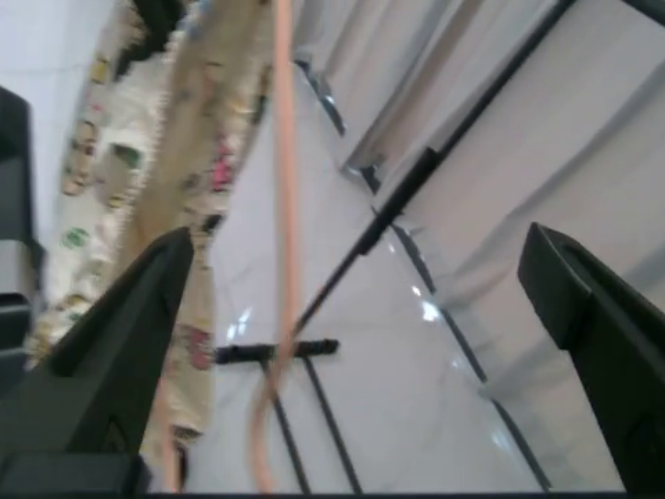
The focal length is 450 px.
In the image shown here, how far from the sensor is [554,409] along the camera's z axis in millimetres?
1479

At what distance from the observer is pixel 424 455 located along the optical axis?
1322mm

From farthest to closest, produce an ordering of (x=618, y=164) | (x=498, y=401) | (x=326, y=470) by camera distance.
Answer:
(x=498, y=401) → (x=618, y=164) → (x=326, y=470)

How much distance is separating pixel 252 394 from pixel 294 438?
0.511 ft

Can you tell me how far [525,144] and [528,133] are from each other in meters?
0.040

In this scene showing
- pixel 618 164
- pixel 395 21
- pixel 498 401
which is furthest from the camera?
pixel 395 21

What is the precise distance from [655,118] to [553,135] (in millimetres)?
304

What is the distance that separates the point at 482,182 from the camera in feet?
5.833

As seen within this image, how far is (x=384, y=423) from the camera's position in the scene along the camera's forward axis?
1.328m

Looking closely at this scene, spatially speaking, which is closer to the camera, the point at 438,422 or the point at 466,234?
the point at 438,422

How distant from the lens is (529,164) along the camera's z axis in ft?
5.300

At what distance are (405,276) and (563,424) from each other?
77.5 centimetres

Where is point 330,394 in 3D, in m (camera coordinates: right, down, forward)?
(-0.007, 0.420, 1.304)

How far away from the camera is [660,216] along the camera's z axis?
128.0 centimetres

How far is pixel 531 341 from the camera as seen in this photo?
1.567 metres

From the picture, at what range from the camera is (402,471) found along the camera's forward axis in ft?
4.076

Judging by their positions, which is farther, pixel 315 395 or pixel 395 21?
pixel 395 21

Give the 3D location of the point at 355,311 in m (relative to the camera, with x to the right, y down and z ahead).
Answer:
(0.080, 0.219, 1.608)

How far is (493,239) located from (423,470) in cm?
86.9

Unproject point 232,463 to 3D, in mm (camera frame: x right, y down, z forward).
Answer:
(-233, 496, 1031)

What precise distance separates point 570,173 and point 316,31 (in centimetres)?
203.9

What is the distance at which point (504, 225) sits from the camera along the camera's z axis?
5.492 feet

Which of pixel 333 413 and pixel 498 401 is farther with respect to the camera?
pixel 498 401
